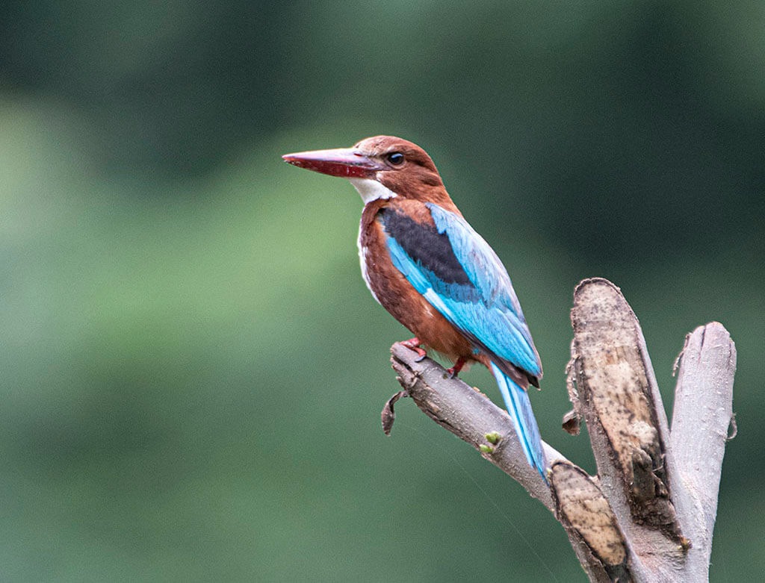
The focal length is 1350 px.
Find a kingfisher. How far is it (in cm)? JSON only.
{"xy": [435, 269], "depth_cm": 78.1}
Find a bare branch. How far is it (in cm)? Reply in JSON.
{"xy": [702, 422], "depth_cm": 71.6}
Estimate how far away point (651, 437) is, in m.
0.632
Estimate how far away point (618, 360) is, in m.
0.642
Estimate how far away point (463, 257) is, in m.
0.787
